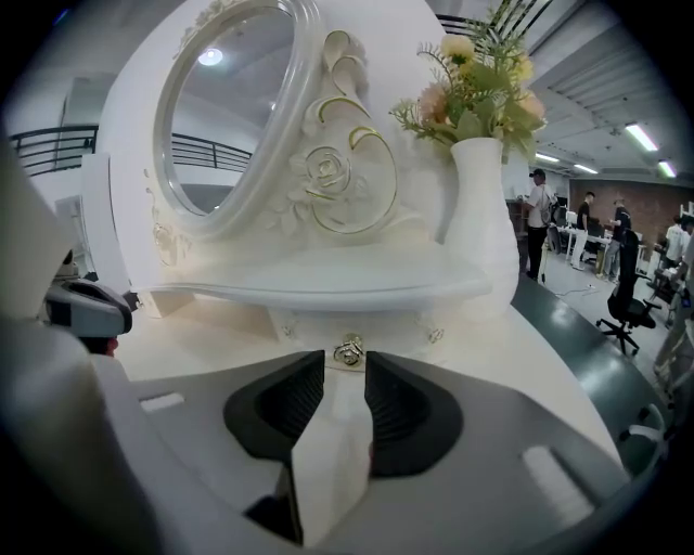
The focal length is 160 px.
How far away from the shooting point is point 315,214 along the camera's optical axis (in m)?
0.21

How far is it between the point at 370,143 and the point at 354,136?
0.02 meters

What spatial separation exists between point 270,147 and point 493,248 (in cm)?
29.6

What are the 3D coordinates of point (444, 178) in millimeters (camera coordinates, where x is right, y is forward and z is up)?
(126, 171, 117)

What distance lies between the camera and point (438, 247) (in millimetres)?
175

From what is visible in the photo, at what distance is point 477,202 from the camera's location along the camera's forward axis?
13.4 centimetres

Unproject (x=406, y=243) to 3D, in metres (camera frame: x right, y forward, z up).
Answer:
(0.080, 0.202, 0.037)

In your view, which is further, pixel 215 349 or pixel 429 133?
pixel 215 349

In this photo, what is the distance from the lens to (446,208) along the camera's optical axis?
18.2 centimetres

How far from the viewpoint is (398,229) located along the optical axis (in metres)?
0.20

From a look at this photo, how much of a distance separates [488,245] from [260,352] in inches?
10.95

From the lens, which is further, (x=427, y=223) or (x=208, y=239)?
(x=208, y=239)

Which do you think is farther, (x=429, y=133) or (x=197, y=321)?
(x=197, y=321)

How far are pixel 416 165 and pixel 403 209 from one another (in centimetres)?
6.0

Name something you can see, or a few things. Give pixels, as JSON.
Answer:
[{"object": "drawer", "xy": [393, 330]}]

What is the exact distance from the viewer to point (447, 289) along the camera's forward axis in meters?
0.08

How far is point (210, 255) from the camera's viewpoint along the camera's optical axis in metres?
0.28

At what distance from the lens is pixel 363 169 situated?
0.579 feet
